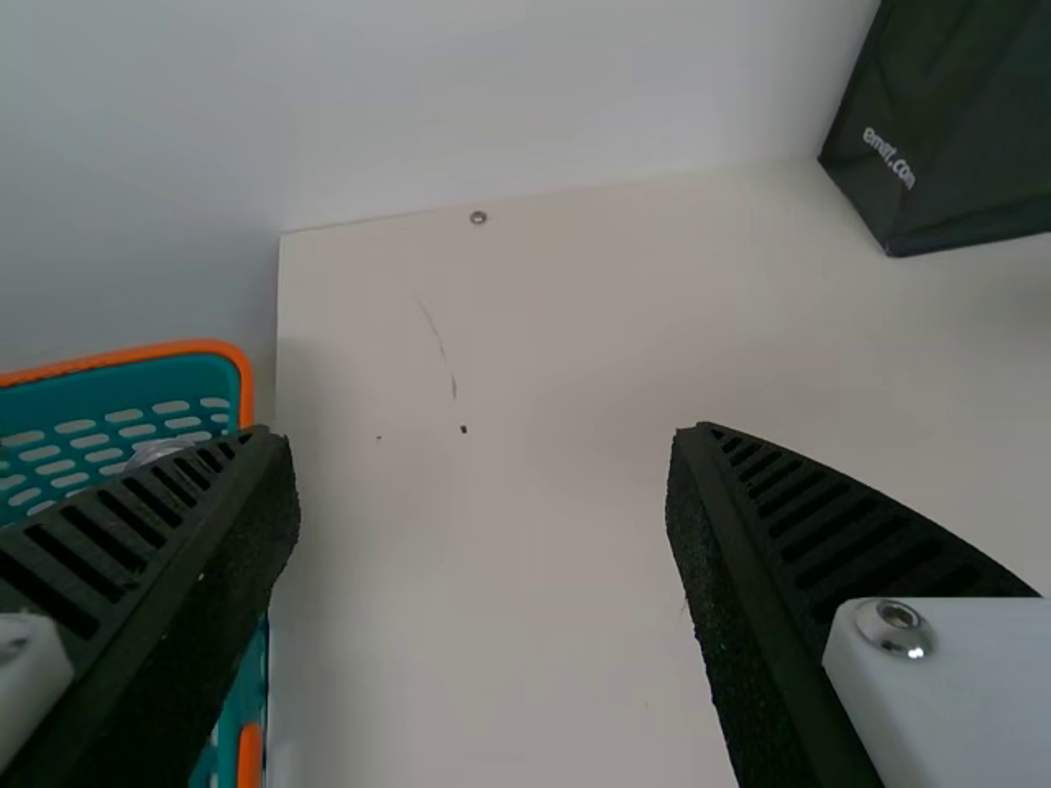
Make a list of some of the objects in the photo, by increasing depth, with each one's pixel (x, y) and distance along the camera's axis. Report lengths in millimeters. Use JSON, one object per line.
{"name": "black bag", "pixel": [940, 137], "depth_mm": 441}
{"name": "teal plastic basket", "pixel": [61, 435], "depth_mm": 458}

